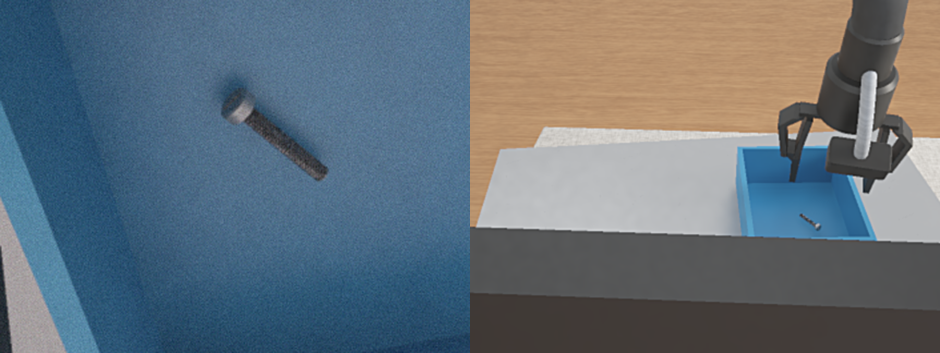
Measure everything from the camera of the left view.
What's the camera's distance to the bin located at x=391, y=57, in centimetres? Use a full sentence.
The bin located at x=391, y=57 appears at a camera distance of 19.4 centimetres.
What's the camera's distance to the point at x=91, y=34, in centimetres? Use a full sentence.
The point at x=91, y=34 appears at a camera distance of 18.2 centimetres.
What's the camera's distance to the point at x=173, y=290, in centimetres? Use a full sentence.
The point at x=173, y=290 appears at a camera distance of 23.2 centimetres.
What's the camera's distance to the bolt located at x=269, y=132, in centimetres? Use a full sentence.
The bolt located at x=269, y=132 appears at a camera distance of 19.5 centimetres.
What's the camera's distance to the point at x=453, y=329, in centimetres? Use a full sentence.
The point at x=453, y=329 appears at a camera distance of 25.4 centimetres.
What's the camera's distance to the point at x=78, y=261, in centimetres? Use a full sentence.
The point at x=78, y=261 appears at a camera distance of 15.4 centimetres.
